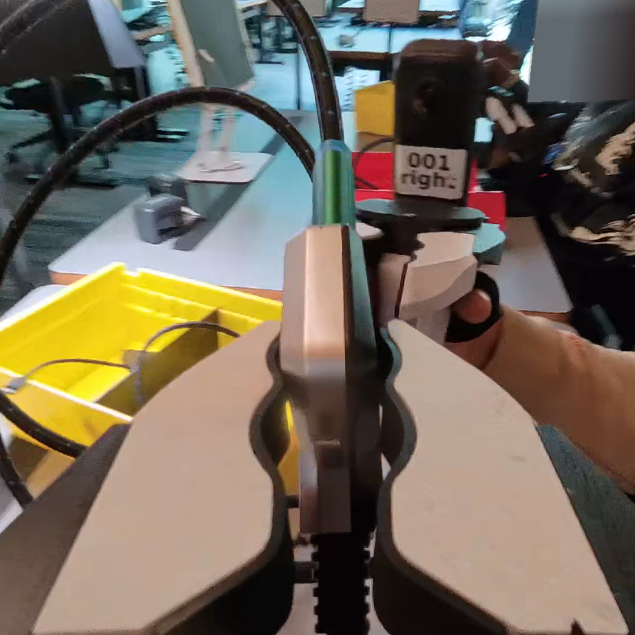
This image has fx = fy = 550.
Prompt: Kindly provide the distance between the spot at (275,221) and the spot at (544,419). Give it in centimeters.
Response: Approximately 70.0 centimeters.

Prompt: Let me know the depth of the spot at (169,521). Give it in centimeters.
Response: Approximately 7.4 centimeters.

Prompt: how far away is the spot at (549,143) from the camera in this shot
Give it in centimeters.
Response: Approximately 111.0 centimeters.

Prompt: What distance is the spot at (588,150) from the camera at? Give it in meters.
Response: Approximately 1.084 meters.

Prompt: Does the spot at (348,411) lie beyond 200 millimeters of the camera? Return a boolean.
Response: False

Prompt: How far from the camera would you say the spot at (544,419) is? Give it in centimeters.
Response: Approximately 42.0 centimeters.

